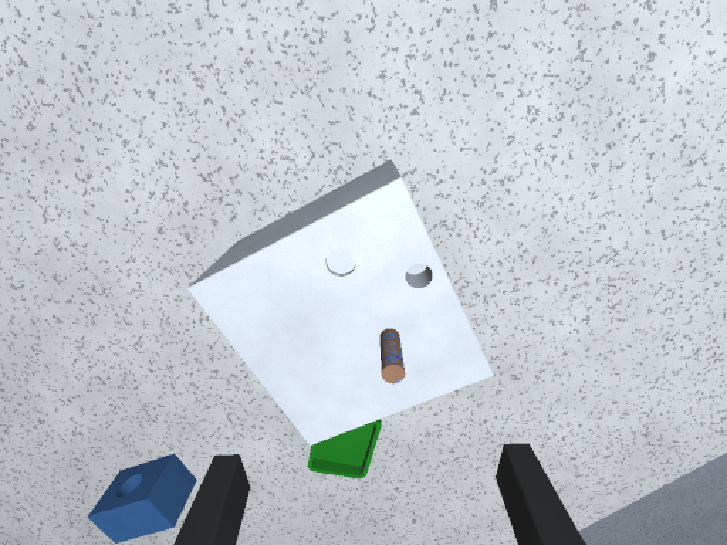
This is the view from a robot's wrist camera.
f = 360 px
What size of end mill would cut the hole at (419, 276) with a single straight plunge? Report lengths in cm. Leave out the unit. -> 1.3
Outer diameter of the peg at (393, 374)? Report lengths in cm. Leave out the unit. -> 1.1
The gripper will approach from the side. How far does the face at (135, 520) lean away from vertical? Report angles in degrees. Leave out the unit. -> 90
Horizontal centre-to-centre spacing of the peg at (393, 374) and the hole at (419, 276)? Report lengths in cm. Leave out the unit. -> 3.7
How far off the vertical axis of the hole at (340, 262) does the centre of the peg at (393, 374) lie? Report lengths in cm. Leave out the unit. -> 4.8
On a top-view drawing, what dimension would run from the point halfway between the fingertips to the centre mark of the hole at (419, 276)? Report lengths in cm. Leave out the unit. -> 2.7
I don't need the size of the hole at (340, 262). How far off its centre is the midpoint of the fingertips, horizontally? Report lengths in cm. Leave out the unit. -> 2.4
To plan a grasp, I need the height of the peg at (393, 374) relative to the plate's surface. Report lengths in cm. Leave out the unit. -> 3.0
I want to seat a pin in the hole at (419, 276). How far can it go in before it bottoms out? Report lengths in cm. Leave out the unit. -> 1.7
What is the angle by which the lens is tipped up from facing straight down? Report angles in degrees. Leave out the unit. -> 23
